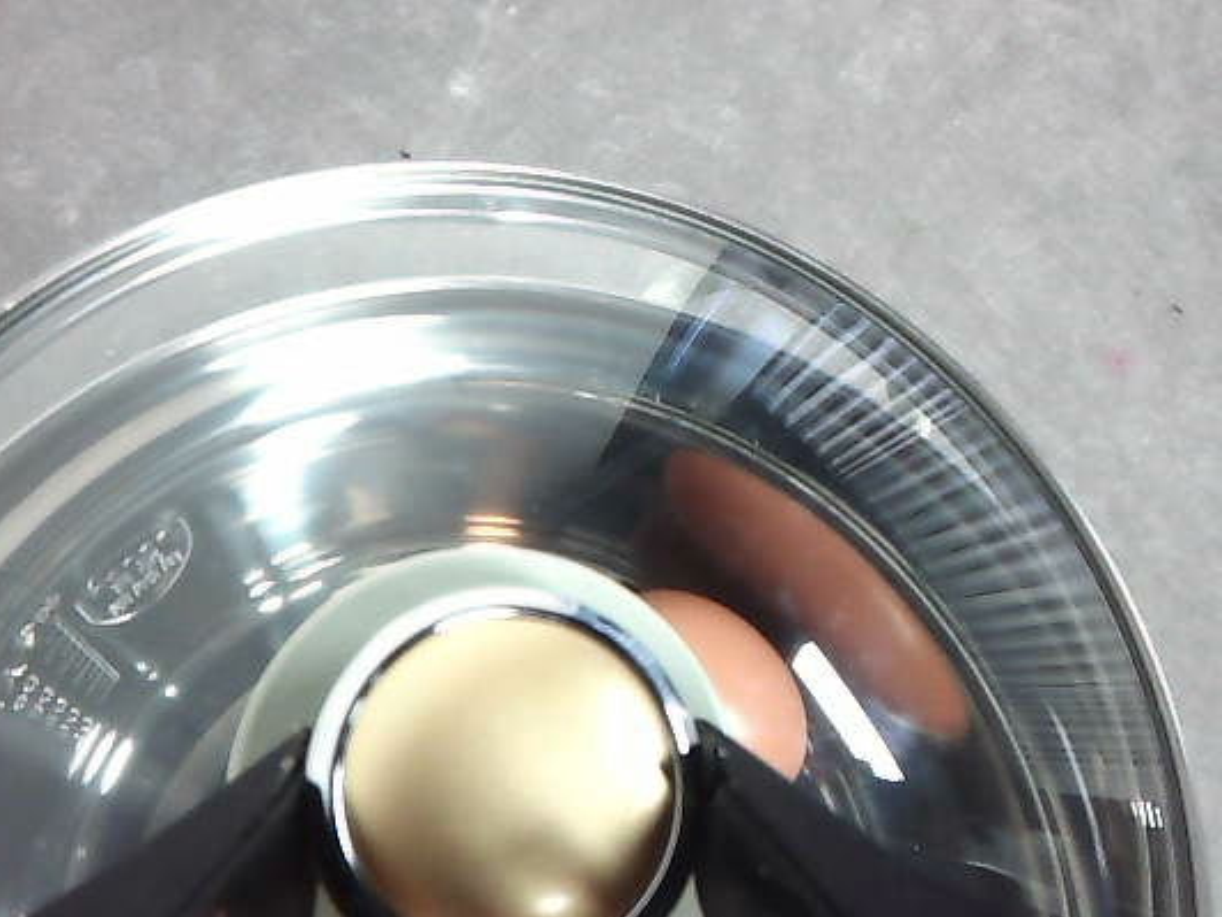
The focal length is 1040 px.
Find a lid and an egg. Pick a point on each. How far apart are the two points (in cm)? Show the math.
Lid: at (320, 382), depth ≈ 20.8 cm
Egg: at (754, 686), depth ≈ 21.3 cm
Difference in the image plane ≈ 10.7 cm
Depth difference = 21.3 - 20.8 = 0.5 cm
Straight-line distance = √(difference in the image plane² + depth difference²) = √(10.7² + 0.5²) = 10.7 cm
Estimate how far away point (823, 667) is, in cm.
21.8
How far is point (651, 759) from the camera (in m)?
0.113
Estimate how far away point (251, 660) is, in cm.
21.3
